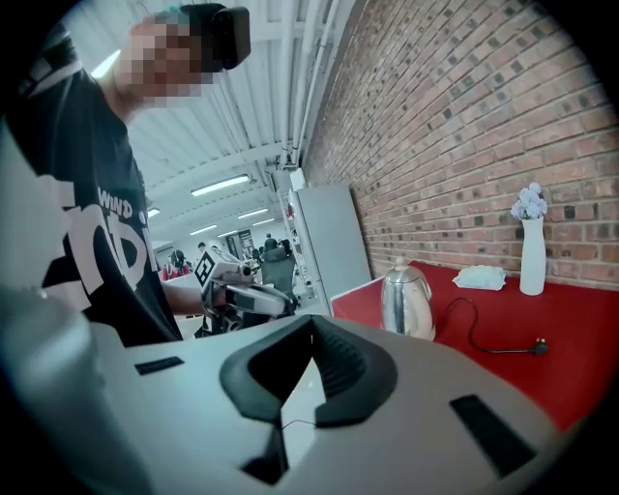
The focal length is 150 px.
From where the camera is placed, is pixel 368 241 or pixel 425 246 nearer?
pixel 425 246

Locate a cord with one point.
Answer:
(473,334)

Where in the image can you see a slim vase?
[533,255]

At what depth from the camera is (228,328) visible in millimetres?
218

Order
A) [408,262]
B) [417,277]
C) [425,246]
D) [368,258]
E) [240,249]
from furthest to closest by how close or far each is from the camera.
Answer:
[240,249]
[368,258]
[408,262]
[425,246]
[417,277]

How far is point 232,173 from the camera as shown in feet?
9.548

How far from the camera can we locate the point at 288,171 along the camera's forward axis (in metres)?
3.071

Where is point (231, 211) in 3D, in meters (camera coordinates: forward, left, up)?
(3.659, 2.200, 0.865)

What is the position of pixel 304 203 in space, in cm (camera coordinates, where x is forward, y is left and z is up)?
(127.0, 6.8, 35.0)

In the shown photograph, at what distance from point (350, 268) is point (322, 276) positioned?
28.6cm

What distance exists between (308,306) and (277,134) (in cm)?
303.7

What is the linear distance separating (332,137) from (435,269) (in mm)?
1609

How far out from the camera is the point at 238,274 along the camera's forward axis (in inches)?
10.00

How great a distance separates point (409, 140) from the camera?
0.613 metres

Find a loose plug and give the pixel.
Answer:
(539, 344)

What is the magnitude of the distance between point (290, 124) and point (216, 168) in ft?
5.324

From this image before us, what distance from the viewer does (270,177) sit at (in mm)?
3350

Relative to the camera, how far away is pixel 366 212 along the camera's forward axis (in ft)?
4.286

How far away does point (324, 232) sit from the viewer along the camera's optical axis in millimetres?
1307

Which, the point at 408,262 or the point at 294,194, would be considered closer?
the point at 408,262
